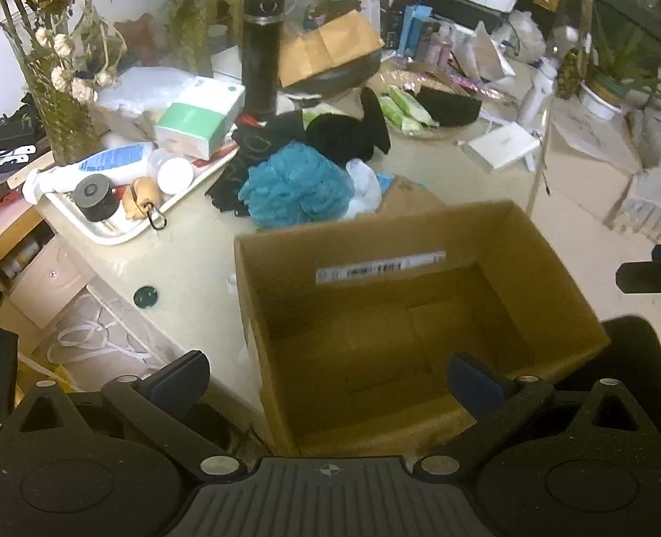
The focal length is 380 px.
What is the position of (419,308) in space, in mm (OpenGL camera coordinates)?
(104, -46, -425)

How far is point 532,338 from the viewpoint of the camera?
321mm

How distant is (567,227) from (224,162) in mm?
1304

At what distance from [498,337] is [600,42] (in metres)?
1.738

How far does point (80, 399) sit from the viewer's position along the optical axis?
0.255ft

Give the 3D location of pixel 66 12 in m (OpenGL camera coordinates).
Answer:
(-0.269, 0.262, -0.237)

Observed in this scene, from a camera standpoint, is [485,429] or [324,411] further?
[324,411]

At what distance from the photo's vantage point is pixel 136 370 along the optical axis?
2.557ft

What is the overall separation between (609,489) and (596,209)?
1.656 metres

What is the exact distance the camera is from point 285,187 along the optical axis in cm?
41.1

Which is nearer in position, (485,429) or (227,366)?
(485,429)

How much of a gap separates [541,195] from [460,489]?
1548 mm

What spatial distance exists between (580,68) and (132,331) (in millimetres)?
1051

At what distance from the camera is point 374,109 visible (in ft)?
1.690

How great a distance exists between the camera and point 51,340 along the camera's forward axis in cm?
76.8

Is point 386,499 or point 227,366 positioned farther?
point 227,366

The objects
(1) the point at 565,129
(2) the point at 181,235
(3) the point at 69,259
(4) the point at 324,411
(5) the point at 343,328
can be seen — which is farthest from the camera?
(1) the point at 565,129

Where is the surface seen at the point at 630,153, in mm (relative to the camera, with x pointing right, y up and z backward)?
(1338, 513, -1198)

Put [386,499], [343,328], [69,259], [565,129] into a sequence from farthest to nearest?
[565,129] → [69,259] → [343,328] → [386,499]

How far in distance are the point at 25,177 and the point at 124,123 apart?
0.687 feet

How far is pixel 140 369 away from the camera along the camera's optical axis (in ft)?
2.563

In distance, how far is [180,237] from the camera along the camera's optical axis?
0.466 meters

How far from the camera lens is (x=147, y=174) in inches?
18.64
